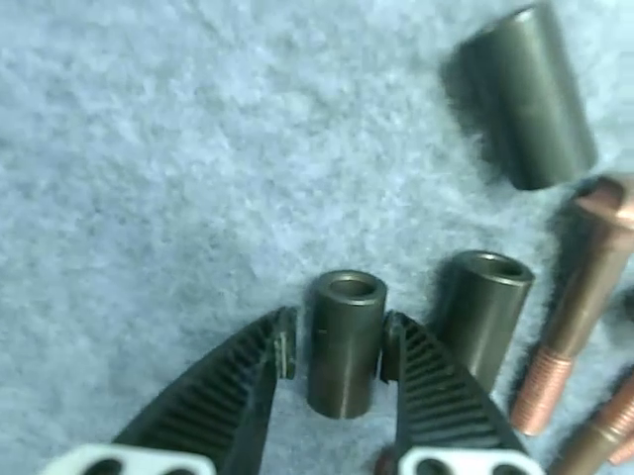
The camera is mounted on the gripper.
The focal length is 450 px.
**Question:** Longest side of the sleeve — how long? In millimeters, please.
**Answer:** 38 mm

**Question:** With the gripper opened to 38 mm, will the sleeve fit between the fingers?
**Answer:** Yes

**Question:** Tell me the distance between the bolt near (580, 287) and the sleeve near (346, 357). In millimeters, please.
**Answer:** 57 mm

